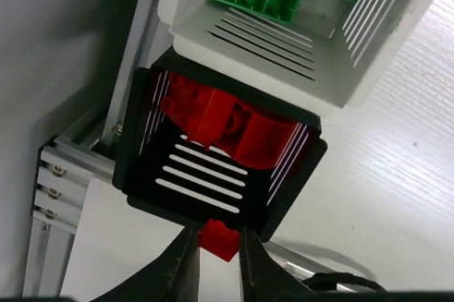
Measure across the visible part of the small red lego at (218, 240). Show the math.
Actual span ≈ 1.2 cm
Opposite edges: (212, 253), (226, 227)
Apparent span = √((226 - 212)² + (253 - 227)²) = 30 px
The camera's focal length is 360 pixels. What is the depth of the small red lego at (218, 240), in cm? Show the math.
Distance from the camera = focal length × actual span / apparent span = 360 × 1.2 / 30 = 14.4 cm
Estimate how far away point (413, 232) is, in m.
0.304
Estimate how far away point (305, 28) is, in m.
0.216
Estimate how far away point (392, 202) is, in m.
0.289
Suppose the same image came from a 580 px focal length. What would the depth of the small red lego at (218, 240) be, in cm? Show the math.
Distance from the camera = focal length × actual span / apparent span = 580 × 1.2 / 30 = 23.2 cm
